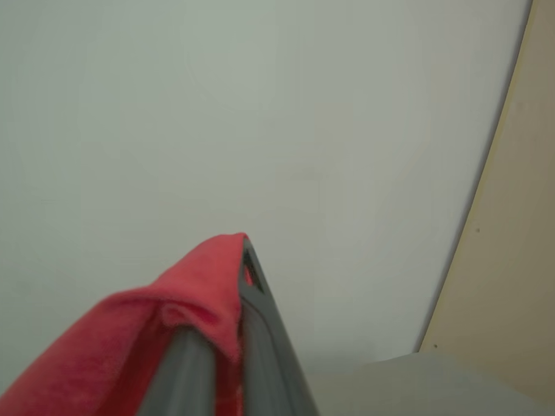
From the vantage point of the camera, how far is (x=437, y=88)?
0.731 m

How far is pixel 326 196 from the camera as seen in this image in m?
0.755

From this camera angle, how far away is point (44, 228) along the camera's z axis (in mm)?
446

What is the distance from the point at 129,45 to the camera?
0.470 meters

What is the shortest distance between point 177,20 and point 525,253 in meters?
0.902

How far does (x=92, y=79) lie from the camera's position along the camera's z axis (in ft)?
1.479

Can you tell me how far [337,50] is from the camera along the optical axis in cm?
68.9

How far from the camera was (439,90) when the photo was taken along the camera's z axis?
73.4 centimetres

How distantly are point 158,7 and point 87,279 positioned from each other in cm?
49.4

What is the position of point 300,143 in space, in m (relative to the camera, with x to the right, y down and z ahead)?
(0.044, -0.143, 0.685)

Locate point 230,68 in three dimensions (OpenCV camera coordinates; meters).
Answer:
(-0.095, -0.265, 0.571)

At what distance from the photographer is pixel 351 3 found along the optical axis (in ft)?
2.245

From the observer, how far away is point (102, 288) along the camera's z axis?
0.514m

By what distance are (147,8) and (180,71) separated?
0.107 metres

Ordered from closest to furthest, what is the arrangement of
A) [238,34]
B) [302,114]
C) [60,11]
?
[60,11], [238,34], [302,114]

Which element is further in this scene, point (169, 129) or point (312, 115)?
point (312, 115)

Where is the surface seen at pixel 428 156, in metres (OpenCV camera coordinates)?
(0.353, -0.122, 0.773)

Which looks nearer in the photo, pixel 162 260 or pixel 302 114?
pixel 162 260

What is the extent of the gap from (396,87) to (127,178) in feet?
1.986

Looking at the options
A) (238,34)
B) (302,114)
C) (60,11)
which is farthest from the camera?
(302,114)

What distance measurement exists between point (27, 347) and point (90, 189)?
0.320 meters

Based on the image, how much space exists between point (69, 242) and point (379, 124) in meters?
0.722
